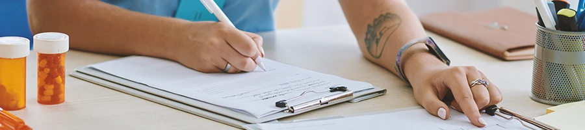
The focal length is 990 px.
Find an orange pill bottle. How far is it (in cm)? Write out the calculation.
Pixel: (51, 66)
Edge pixels: (51, 32), (51, 104)
Size in the image = 104 - 32 = 72 px
Real size ≈ 8.2 cm
Distance from the camera = focal length · real size / size in the image = 990 · 8.2 / 72 = 112.7 cm
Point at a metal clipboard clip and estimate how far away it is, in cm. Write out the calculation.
Pixel: (316, 101)
Edge pixels: (277, 106), (353, 91)
Size in the image = √((353 - 277)² + (106 - 91)²) = 77 px
Real size ≈ 9.1 cm
Distance from the camera = focal length · real size / size in the image = 990 · 9.1 / 77 = 117.0 cm
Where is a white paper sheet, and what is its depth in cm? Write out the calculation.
Pixel: (229, 85)
Edge pixels: (93, 67), (372, 87)
Size in the image = √((372 - 93)² + (87 - 67)²) = 280 px
Real size ≈ 35.0 cm
Distance from the camera = focal length · real size / size in the image = 990 · 35.0 / 280 = 123.8 cm
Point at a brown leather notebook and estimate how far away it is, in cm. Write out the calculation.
Pixel: (489, 30)
Edge pixels: (421, 20), (534, 38)
Size in the image = √((534 - 421)² + (38 - 20)²) = 114 px
Real size ≈ 19.1 cm
Distance from the camera = focal length · real size / size in the image = 990 · 19.1 / 114 = 165.9 cm
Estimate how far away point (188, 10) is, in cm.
155.1
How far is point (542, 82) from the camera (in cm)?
122.2
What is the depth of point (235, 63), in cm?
128.6
